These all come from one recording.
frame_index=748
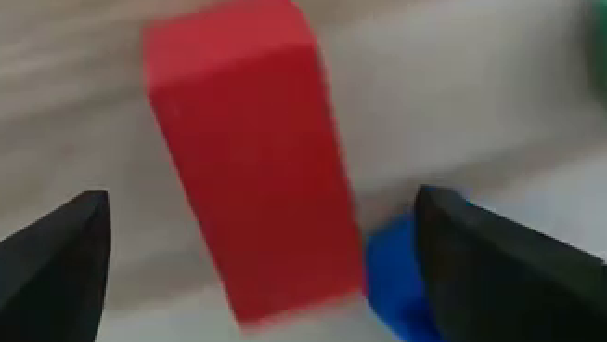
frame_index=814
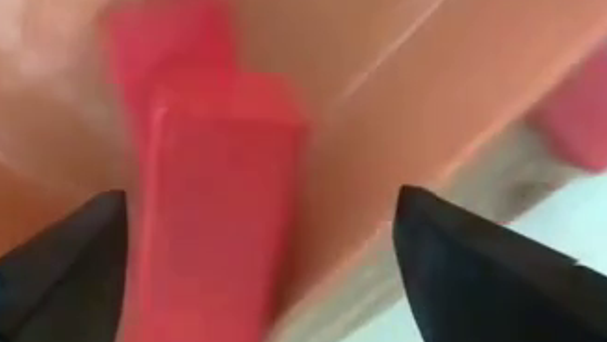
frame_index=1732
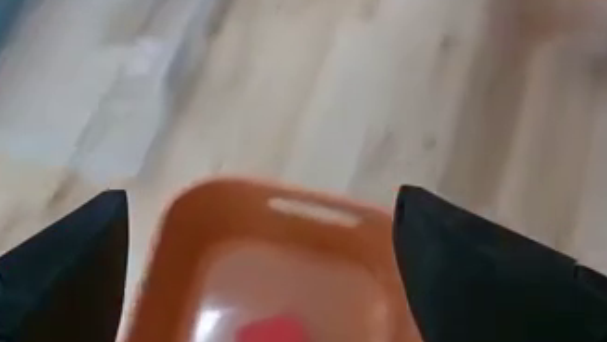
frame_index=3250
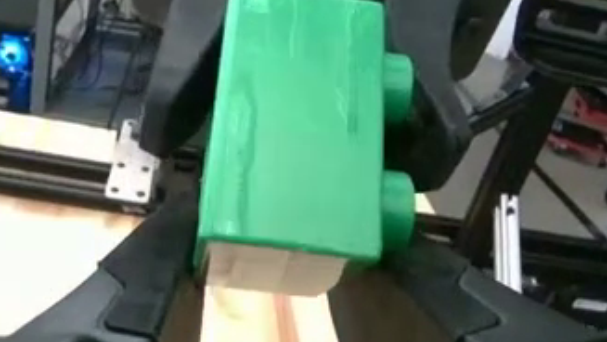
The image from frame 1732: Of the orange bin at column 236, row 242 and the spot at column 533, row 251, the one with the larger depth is the orange bin at column 236, row 242.
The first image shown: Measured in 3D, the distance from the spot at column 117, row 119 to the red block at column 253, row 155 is 4.0 cm.
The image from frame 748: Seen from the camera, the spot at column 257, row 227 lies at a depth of 11.3 cm.
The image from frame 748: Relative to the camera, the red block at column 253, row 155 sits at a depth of 10.4 cm.
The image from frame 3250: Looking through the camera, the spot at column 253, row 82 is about 7.4 cm away.
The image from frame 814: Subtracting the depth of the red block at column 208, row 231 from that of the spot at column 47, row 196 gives 4.8 cm.
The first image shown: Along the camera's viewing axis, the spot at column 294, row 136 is 10.4 cm out.
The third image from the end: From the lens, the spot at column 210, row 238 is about 12.3 cm away.
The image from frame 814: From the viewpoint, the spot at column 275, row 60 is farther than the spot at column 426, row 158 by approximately 2.5 cm.
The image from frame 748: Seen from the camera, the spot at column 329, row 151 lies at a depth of 10.7 cm.
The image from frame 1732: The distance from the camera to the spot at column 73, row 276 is 7.3 cm.
